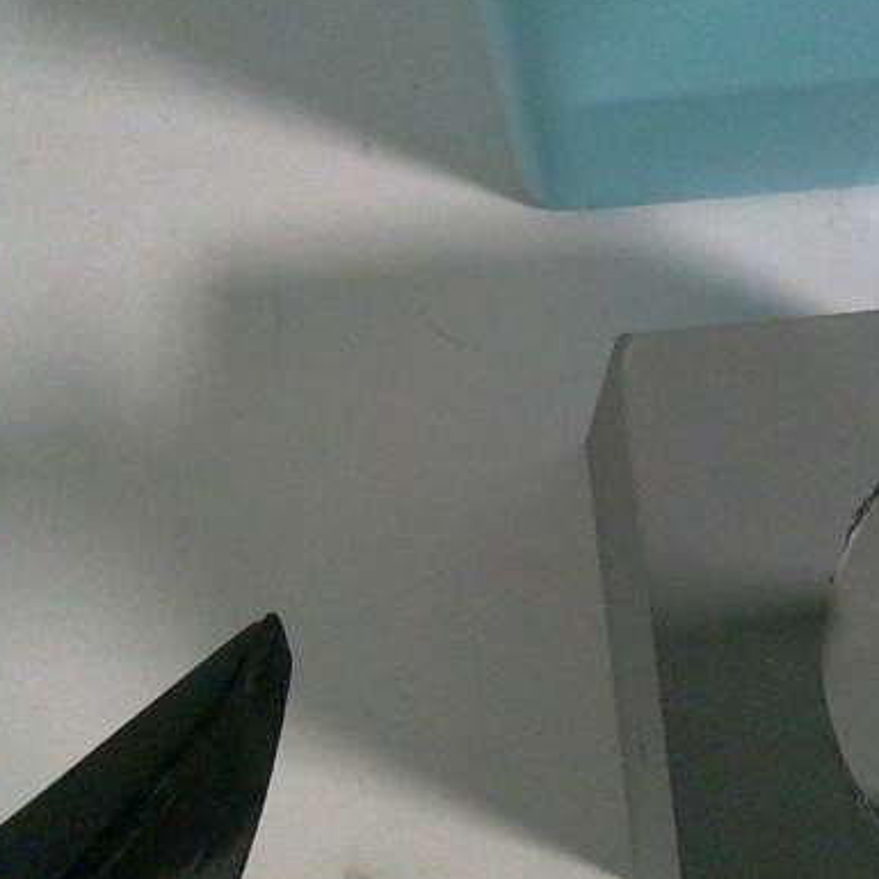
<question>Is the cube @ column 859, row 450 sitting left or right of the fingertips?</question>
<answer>Right!</answer>
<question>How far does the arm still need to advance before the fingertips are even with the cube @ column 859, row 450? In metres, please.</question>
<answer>0.017 metres.</answer>
